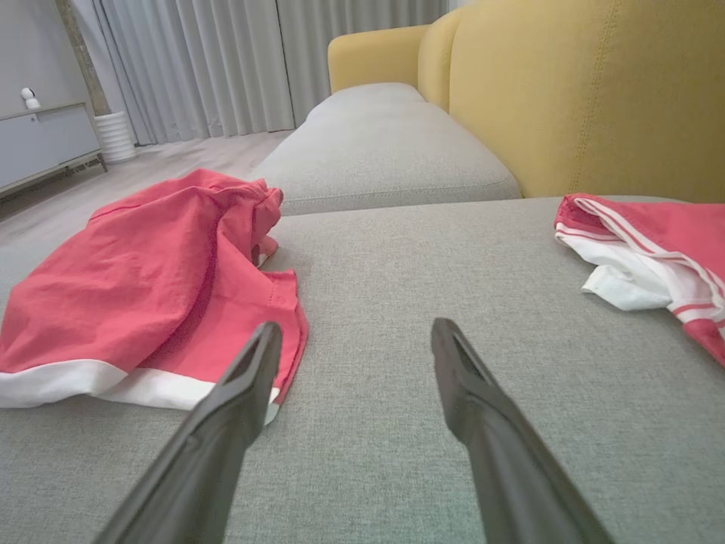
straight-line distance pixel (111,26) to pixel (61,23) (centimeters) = 46.8
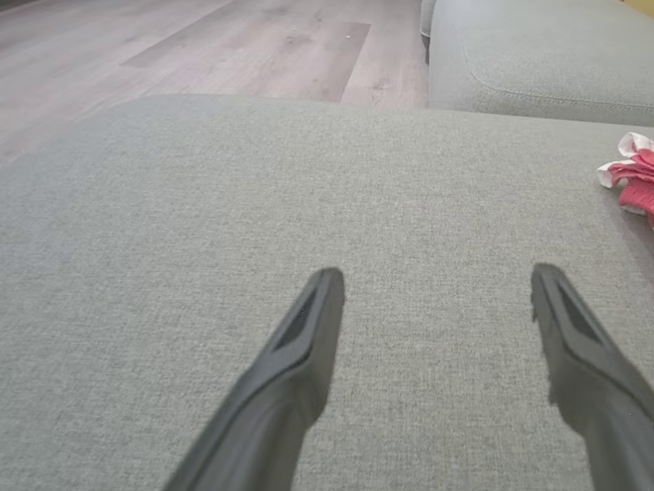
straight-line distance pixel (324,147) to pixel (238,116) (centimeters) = 10.3
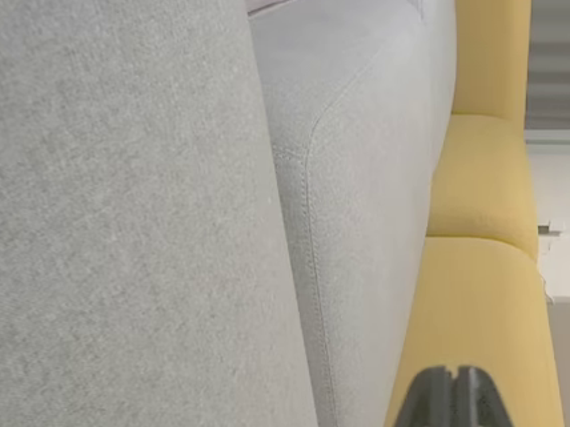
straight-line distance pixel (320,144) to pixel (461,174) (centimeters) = 151.7
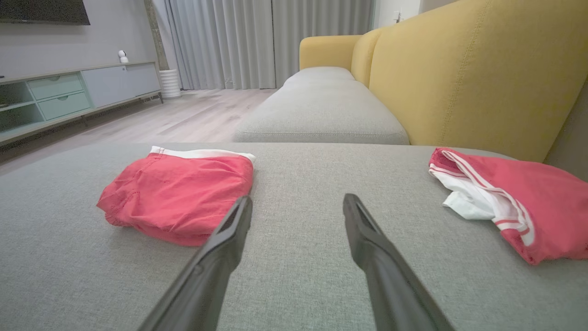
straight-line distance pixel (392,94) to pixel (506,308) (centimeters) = 91.7
